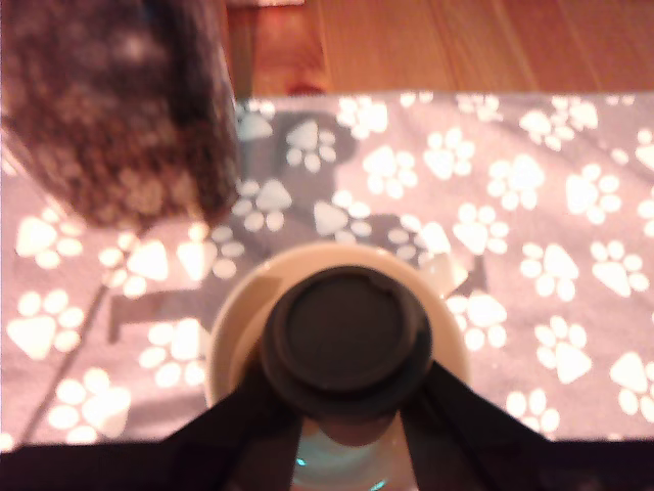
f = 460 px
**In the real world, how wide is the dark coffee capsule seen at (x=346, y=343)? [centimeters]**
Approximately 3.1 cm

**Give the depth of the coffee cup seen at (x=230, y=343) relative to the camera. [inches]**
Approximately 6.0 in

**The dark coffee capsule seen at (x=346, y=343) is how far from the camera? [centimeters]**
Approximately 8.7 cm

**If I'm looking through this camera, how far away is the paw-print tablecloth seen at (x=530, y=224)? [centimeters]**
Approximately 26.1 cm

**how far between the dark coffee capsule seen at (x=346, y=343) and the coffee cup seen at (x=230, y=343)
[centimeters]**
Approximately 7.7 cm

